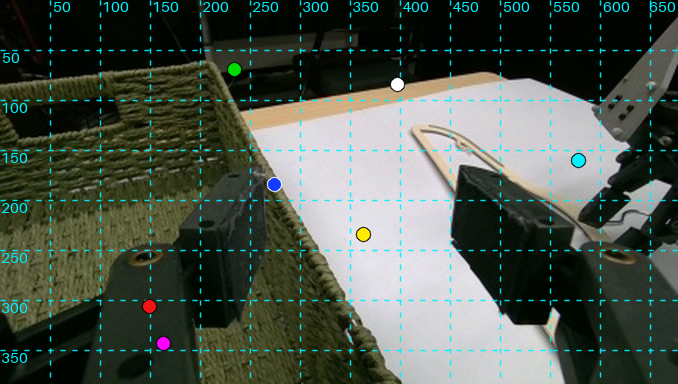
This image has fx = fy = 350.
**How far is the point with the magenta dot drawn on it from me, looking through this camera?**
Close to 5.3 centimeters.

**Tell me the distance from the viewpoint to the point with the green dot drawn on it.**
I'd say 176.6 centimeters.

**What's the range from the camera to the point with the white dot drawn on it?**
Around 119.7 centimeters.

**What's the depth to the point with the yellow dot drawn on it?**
Roughly 33.0 centimeters from the viewpoint.

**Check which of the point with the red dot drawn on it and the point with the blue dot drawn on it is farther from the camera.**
The point with the blue dot drawn on it, it's more distant.

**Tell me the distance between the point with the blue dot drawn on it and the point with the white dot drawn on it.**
The distance is about 109.9 centimeters.

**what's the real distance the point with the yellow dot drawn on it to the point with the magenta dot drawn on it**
My estimate is 28.2 centimeters.

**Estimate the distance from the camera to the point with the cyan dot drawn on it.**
Depth: 45.6 centimeters.

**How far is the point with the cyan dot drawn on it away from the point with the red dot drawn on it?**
Approximately 53.2 centimeters.

